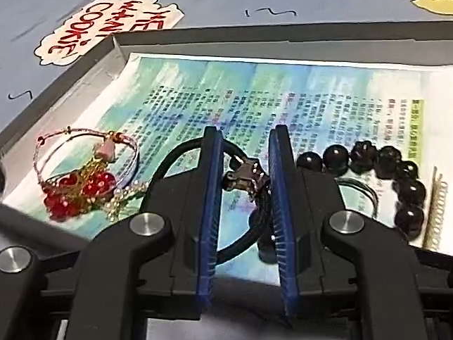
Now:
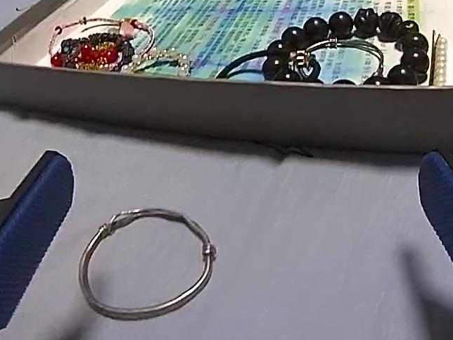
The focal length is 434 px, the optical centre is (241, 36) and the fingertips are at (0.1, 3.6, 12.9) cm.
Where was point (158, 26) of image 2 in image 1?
[147, 139]
